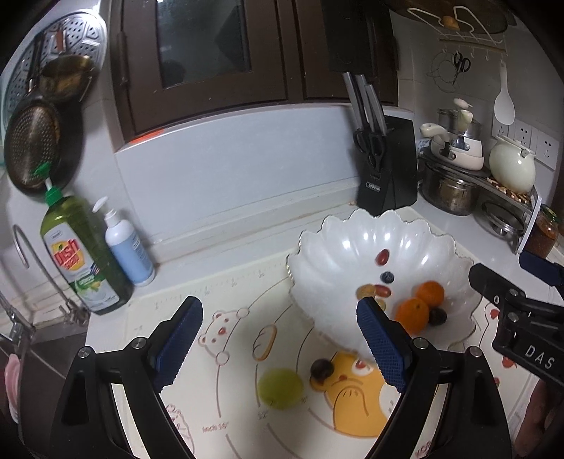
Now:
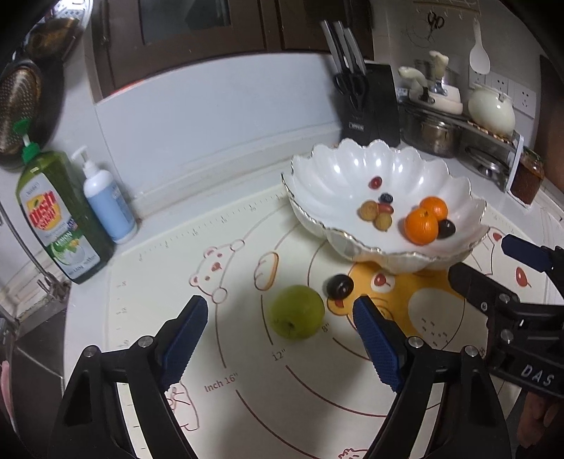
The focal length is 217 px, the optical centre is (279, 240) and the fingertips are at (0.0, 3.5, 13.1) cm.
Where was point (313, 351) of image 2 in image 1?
[290, 416]
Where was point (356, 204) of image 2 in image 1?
[358, 282]
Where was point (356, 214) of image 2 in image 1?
[355, 294]
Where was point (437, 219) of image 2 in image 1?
[429, 308]
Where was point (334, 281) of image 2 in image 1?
[317, 367]
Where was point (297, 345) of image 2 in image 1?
[278, 411]
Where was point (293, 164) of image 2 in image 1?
[301, 240]
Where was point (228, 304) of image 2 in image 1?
[229, 366]
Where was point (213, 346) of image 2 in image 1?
[212, 398]
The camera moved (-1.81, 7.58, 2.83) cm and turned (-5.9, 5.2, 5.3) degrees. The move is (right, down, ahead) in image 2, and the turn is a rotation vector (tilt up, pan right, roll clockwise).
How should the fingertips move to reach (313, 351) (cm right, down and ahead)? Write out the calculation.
Same point in image 1: (290, 416)
Lens distortion: too large to triangulate
Depth ~ 17.4 cm
Right of the camera ~ 3.0 cm
Down from the camera ~ 10.0 cm
Offset = (right, down, depth) - fingertips = (3.0, 10.0, 17.4) - (0.0, 3.5, 13.1) = (3.0, 6.5, 4.3) cm
If I closed now, would that point be between the fingertips? no
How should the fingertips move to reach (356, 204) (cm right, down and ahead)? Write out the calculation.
Same point in image 1: (358, 282)
Lens distortion: too large to triangulate
Depth ~ 31.2 cm
Right of the camera ~ 11.7 cm
Down from the camera ~ -5.4 cm
Offset = (right, down, depth) - fingertips = (11.7, -5.4, 31.2) - (0.0, 3.5, 13.1) = (11.7, -8.9, 18.1) cm
If I closed now, would that point be between the fingertips? no
